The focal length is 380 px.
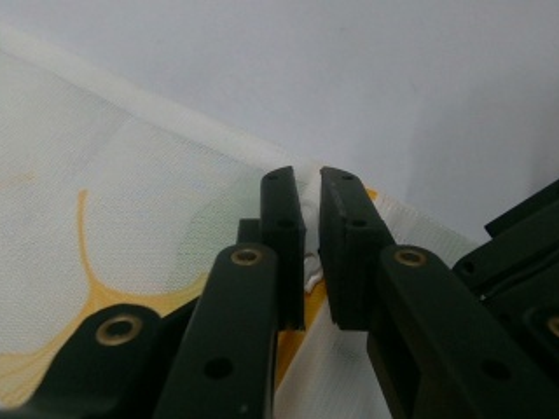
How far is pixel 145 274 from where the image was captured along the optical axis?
0.345ft

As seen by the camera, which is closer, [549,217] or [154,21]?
[549,217]

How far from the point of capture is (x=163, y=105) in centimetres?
13.1

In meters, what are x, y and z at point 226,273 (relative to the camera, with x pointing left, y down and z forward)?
(0.009, 0.011, 0.067)

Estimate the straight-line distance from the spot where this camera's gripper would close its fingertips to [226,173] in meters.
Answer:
0.026

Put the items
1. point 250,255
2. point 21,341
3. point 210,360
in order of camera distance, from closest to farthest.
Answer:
point 210,360
point 250,255
point 21,341

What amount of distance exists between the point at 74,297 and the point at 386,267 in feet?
0.271

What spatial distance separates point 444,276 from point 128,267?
0.081m

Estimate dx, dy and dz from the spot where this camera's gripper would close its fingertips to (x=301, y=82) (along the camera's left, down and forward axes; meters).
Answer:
(-0.003, -0.042, 0.032)

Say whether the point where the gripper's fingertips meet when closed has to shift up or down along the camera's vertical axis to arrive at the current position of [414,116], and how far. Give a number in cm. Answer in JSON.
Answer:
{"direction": "up", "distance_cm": 2.9}

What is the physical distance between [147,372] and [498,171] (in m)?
0.124

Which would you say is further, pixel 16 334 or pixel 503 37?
pixel 503 37

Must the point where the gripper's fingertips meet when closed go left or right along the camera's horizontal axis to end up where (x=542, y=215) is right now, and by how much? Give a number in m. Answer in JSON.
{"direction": "right", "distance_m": 0.052}

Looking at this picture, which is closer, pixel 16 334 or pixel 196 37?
pixel 16 334

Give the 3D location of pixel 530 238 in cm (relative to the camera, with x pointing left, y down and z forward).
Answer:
(-5.5, 0.6, 8.3)

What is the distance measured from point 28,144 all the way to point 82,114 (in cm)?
1.9

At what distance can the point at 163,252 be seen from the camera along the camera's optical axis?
10.8 centimetres

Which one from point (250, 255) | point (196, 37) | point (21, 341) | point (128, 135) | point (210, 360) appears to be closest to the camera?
point (210, 360)

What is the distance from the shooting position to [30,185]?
0.377ft

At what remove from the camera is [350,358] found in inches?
3.95

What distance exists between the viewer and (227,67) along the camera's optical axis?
0.140m

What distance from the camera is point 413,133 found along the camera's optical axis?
5.22 inches

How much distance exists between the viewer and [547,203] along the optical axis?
8.9cm

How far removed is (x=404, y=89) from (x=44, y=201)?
0.127 meters

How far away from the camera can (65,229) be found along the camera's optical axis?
0.110 metres

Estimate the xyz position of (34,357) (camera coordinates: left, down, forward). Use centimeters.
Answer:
(6.2, 3.7, 9.5)

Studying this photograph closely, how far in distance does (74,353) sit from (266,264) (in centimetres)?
3.3
